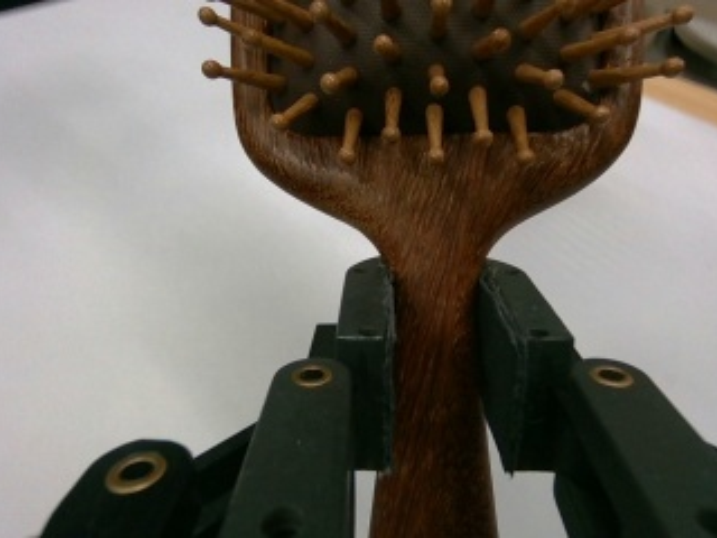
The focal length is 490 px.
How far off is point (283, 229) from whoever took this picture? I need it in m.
0.273 meters.
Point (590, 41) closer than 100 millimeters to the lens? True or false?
True.
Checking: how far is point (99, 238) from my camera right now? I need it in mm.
271 millimeters.
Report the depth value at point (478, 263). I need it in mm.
89 millimeters.
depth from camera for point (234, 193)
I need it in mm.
293 millimeters.
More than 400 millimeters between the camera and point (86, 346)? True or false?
False.
